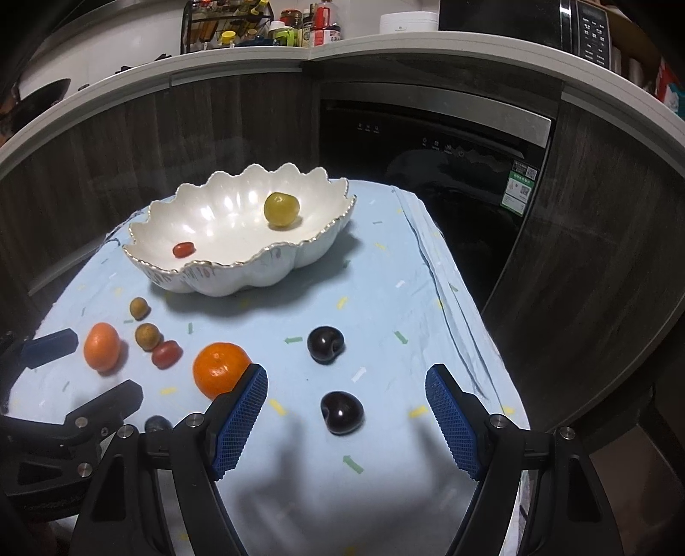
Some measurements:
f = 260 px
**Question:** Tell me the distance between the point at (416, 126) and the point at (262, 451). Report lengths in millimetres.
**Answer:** 548

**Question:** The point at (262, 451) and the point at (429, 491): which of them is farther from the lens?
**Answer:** point at (262, 451)

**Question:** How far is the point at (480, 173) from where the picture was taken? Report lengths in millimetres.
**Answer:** 372

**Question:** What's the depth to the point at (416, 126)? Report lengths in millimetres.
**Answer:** 422

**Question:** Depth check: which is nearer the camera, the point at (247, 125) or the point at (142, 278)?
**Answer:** point at (142, 278)

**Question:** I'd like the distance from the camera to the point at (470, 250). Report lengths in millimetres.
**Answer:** 463

